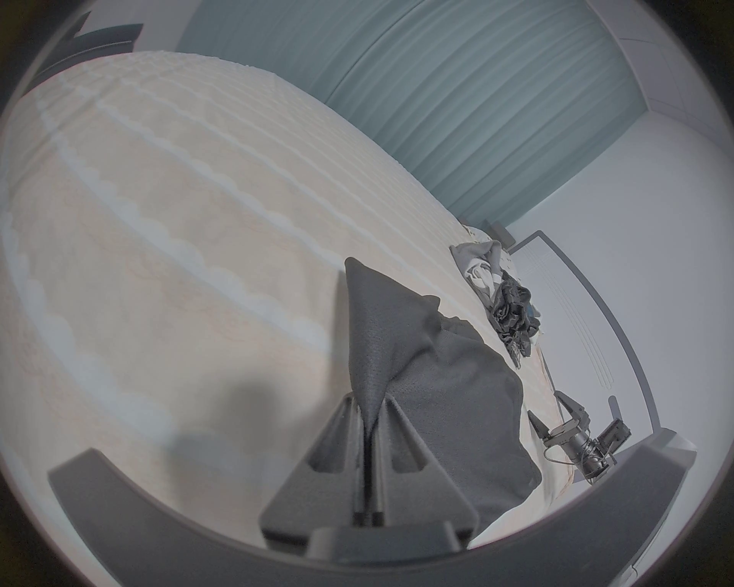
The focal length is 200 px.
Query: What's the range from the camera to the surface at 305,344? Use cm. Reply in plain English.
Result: The depth is 10.9 cm.
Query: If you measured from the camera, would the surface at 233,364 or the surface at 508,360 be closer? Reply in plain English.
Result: The surface at 233,364.
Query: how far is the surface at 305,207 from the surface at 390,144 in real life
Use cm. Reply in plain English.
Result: It's about 137.1 cm.
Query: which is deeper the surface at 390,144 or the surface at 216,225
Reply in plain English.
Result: It would be the surface at 390,144.
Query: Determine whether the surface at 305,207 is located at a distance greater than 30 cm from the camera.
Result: No.
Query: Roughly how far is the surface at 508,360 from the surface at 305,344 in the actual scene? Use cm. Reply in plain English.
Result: Around 47.1 cm.
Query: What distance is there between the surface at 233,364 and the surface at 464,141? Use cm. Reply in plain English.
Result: My estimate is 162.8 cm.
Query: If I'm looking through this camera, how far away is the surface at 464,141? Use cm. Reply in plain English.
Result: 106.3 cm from the camera.
